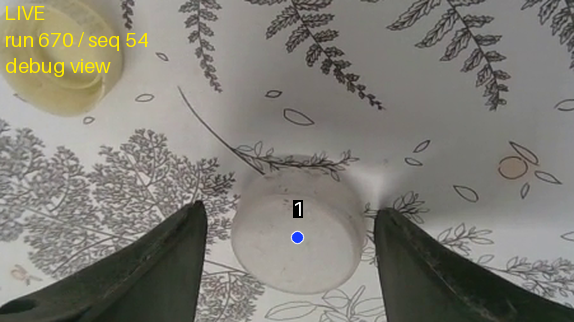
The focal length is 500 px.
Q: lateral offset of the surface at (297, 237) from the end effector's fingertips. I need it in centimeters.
0.2 right
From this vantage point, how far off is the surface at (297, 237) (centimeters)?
14.7
